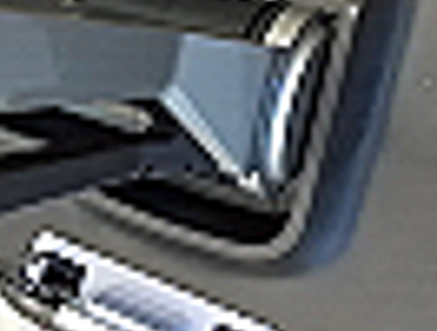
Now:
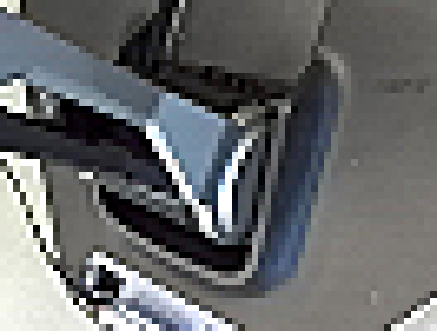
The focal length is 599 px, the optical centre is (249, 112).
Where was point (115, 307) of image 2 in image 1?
[80, 307]
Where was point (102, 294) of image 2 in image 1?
[56, 293]
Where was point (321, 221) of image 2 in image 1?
[388, 167]
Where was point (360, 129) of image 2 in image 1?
out of view
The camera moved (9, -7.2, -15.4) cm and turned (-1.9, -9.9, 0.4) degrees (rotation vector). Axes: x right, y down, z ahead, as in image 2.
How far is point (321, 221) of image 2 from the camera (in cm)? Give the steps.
In image 1: (388, 167)
Lens distortion: small
Corrected for the turn = (388, 167) rotated by (1.9, 9.9, -0.4) degrees = (503, 148)
Parallax in x = 503 − 321 = 182 px
Pixels from centre = 503 − 249 = 254 px
Depth = (focal length × move right − pixels from centre × move ahead) / parallax = (599 × 9 − 254 × (-15.4)) / 182 = (5391 − (-3911.6)) / 182 = 9302.6 / 182 = 51.1 cm
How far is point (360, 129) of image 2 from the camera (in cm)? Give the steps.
In image 1: out of view, so can't triangulate
Estimated depth ≈ 49.8 cm
